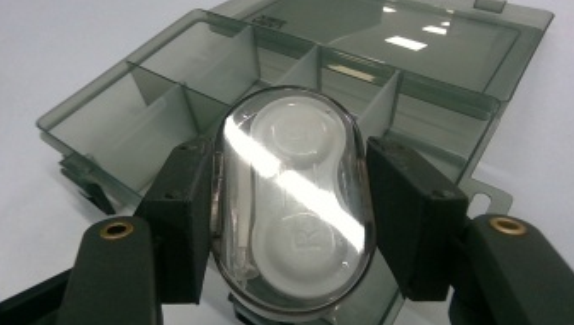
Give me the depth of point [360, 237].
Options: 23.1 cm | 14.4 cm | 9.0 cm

9.0 cm

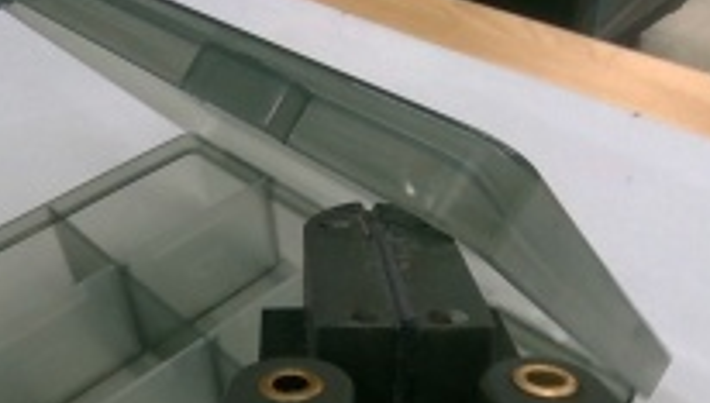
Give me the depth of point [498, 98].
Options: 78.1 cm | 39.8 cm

39.8 cm

